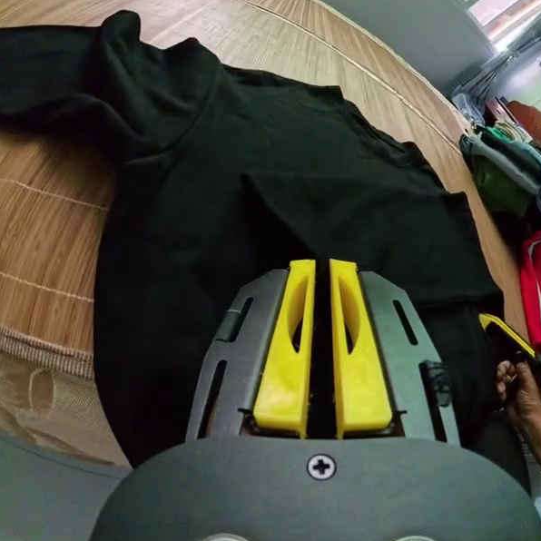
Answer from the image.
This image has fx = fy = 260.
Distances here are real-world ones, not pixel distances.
what is distance between the spot at (328, 155) and the spot at (500, 113)
Spell it out.
Two thousand nine hundred seventy-two millimetres.
what is distance between the spot at (486, 285) and the spot at (197, 152)
Spell it out.
Seven hundred thirty-nine millimetres.
what is distance between the spot at (305, 81) and the spot at (520, 94)
Spell it out.
Three thousand two hundred fifty-seven millimetres.
What's the range from the camera to the spot at (520, 94)? Spell it out.
One thousand five hundred nineteen millimetres.
Check which of the spot at (328, 155) and the spot at (197, 152) is farther from the camera.
The spot at (328, 155).
When you look at this picture and think about how far things are from the camera, which would you say is nearer, the spot at (305, 81) or the spot at (500, 113)?
The spot at (305, 81).
